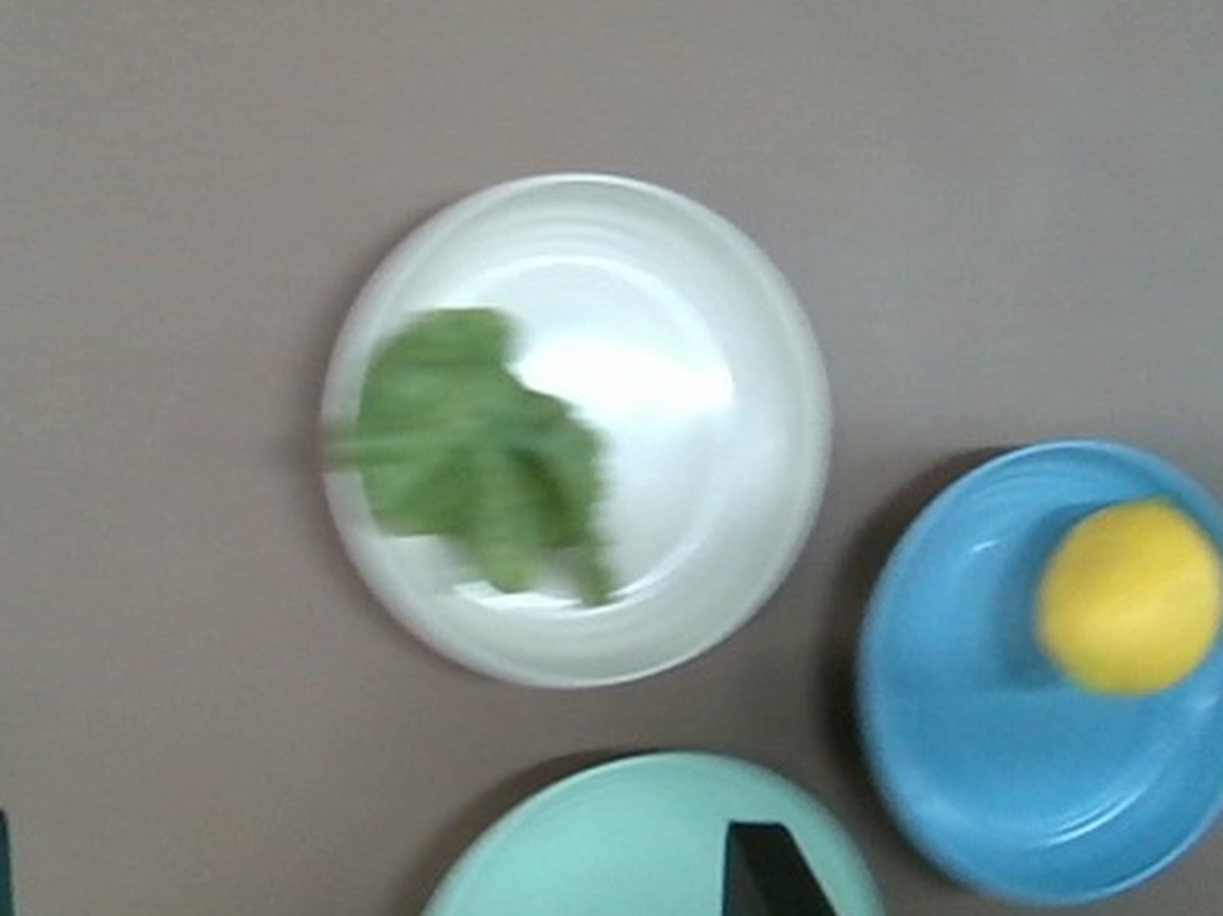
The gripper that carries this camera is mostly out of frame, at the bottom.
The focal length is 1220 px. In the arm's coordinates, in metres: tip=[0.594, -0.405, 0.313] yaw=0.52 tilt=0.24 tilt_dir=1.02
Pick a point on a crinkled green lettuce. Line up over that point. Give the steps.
Crinkled green lettuce: pixel (467, 454)
Where the gripper would land: (252, 607)
Offset right in the image ≈ 0.078 m
Offset up in the image ≈ 0.057 m
Image right, in the arm's axes = (cos(yaw), sin(yaw)) = (cos(0.52), sin(0.52)) = (0.868, 0.497)
Image up, in the arm's axes = (-sin(yaw), cos(yaw)) = (-0.497, 0.868)
Move = offset right × image right + offset up × image up = 0.078 × (0.868, 0.497) + 0.057 × (-0.497, 0.868) = (0.039, 0.088) m
Goal = tip + move = (0.594, -0.405) + (0.039, 0.088) = (0.633, -0.317) m
Length of the move = √(0.039² + 0.088²) = 0.096 m
Lined up to begin with (within 0.02 m)? 0.096 ≥ 0.02, so no
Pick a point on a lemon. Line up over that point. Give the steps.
Lemon: pixel (1133, 586)
Where the gripper would land: (252, 607)
Offset right in the image ≈ 0.340 m
Offset up in the image ≈ 0.000 m
Image right, in the arm's axes = (cos(yaw), sin(yaw)) = (cos(0.52), sin(0.52)) = (0.868, 0.497)
Image up, in the arm's axes = (-sin(yaw), cos(yaw)) = (-0.497, 0.868)
Move = offset right × image right + offset up × image up = 0.340 × (0.868, 0.497) + 0.000 × (-0.497, 0.868) = (0.295, 0.169) m
Goal = tip + move = (0.594, -0.405) + (0.295, 0.169) = (0.889, -0.236) m
Length of the move = √(0.295² + 0.169²) = 0.340 m
Lined up to begin with (within 0.02 m)? 0.340 ≥ 0.02, so no
